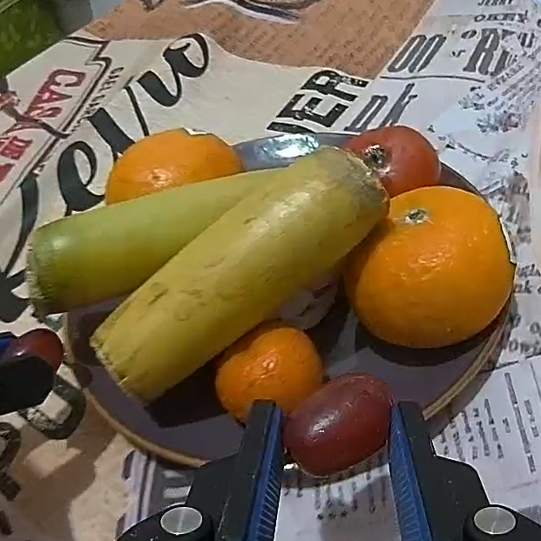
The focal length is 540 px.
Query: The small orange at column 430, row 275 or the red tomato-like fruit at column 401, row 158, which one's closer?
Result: the small orange
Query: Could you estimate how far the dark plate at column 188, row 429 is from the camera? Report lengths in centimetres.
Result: 18.0 centimetres
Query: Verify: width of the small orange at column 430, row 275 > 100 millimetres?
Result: no
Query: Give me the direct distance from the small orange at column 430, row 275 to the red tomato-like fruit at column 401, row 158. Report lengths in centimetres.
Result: 6.8 centimetres
